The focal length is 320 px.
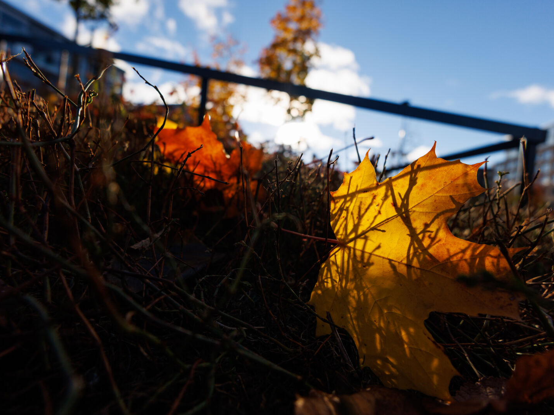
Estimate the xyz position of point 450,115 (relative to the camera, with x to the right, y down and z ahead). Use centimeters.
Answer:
(139, -74, 256)

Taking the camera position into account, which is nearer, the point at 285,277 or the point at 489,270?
the point at 489,270

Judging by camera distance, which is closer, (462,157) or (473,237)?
(473,237)

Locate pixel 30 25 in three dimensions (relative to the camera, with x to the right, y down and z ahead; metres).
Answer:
(-21.01, -15.54, 26.81)

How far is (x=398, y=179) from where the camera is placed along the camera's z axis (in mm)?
697

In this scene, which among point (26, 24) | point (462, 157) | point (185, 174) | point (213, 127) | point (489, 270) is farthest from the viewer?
point (26, 24)

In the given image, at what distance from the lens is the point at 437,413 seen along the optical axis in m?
0.55

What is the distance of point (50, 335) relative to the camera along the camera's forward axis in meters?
0.35

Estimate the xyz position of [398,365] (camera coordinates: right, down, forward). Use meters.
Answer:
(0.23, 0.30, 0.61)

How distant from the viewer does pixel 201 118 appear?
228 centimetres

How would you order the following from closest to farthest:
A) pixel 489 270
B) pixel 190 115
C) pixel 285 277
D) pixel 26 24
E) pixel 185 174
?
pixel 489 270 → pixel 285 277 → pixel 185 174 → pixel 190 115 → pixel 26 24

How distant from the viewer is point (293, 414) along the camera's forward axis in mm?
544

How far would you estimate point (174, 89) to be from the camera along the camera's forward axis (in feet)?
9.92

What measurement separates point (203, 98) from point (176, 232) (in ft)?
6.64

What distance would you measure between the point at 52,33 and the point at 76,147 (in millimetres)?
35275

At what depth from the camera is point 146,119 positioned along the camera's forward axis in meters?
1.78

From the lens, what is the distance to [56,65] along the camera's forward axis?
27.9 meters

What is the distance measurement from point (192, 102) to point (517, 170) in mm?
4263

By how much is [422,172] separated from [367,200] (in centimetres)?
13

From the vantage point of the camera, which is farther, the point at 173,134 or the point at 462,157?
the point at 462,157

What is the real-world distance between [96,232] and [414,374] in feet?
1.98

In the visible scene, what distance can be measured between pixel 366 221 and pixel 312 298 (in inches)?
8.3

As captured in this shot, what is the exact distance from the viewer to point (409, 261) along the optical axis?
67 centimetres
